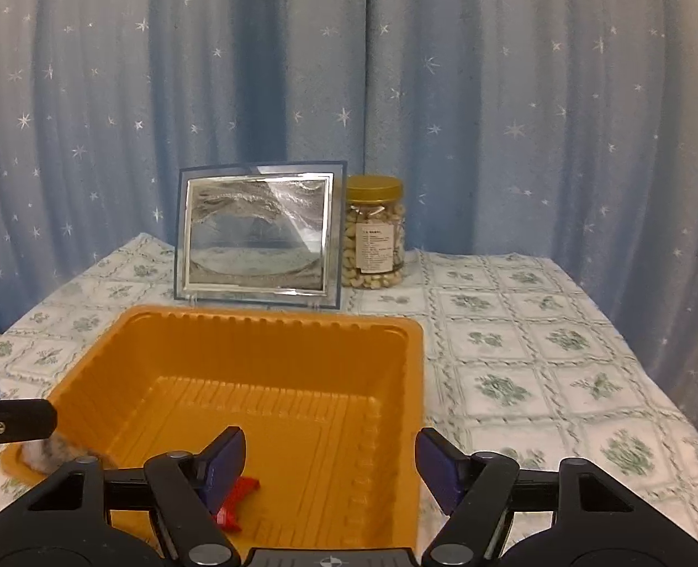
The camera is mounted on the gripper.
pixel column 475, row 485 vs pixel column 241, row 501 nearer:
pixel column 475, row 485
pixel column 259, row 175 camera range (centimeters):
47.9
shallower of pixel column 486, row 370 and pixel column 65, row 78:
pixel column 486, row 370
